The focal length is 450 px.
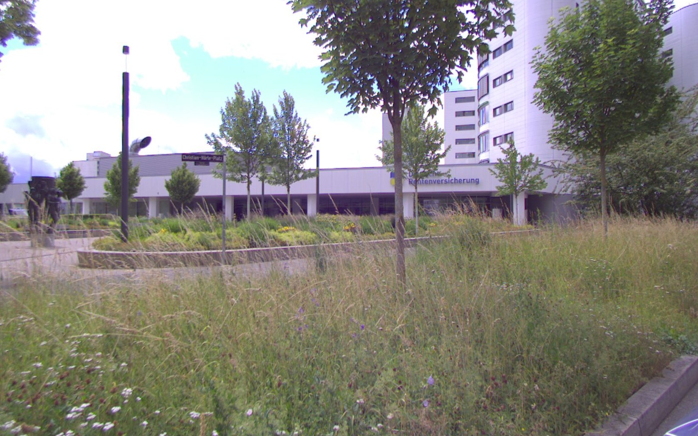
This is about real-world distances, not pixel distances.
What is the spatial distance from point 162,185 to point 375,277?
48.5 metres

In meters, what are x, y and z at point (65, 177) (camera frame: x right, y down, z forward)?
(-22.91, -3.18, 34.97)

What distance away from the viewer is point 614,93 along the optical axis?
11000 mm

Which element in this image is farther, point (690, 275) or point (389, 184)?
point (389, 184)

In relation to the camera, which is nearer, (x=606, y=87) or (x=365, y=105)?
(x=365, y=105)

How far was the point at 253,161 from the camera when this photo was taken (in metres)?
20.3

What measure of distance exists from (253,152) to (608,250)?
598 inches

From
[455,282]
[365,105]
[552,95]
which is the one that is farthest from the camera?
[552,95]

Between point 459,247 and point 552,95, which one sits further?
point 552,95

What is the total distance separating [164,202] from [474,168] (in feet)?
121

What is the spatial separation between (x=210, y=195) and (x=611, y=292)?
49331mm

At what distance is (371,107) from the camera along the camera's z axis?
642cm

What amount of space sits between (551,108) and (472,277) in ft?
23.5

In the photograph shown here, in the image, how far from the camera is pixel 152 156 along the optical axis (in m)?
60.6

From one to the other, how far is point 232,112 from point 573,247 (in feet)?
50.2

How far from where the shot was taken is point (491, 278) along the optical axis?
739 cm

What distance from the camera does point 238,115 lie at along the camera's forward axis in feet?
61.7

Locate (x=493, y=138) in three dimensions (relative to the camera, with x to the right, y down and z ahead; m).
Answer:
(16.66, -8.92, 53.86)

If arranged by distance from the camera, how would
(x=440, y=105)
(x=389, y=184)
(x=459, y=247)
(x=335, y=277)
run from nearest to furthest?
(x=440, y=105) → (x=335, y=277) → (x=459, y=247) → (x=389, y=184)

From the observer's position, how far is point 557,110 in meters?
12.6

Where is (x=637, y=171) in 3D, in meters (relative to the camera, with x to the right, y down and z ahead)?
(11.22, -1.76, 18.62)

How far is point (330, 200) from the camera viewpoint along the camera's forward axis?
5826 cm

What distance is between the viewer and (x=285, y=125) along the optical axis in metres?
22.4
